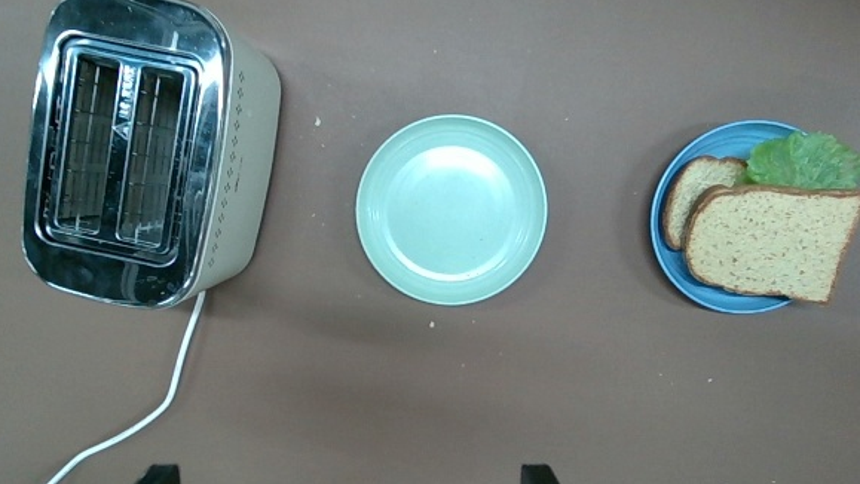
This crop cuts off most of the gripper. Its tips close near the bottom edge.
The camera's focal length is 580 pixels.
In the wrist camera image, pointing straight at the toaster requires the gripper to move up.
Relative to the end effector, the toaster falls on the left.
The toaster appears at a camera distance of 48.0 cm.
